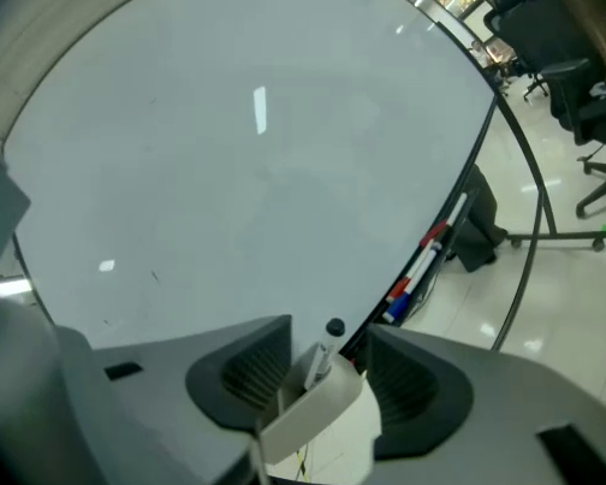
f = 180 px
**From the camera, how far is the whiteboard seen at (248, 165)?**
19.6 centimeters

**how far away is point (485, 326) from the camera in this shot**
60.1 centimeters

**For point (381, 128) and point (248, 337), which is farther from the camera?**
point (381, 128)

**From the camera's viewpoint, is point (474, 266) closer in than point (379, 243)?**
nope

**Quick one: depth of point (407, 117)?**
22.2 centimeters

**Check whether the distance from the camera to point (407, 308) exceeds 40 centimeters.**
nope

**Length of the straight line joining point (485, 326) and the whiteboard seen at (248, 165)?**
116.8 centimeters

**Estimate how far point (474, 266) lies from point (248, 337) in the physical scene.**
132.0 centimeters

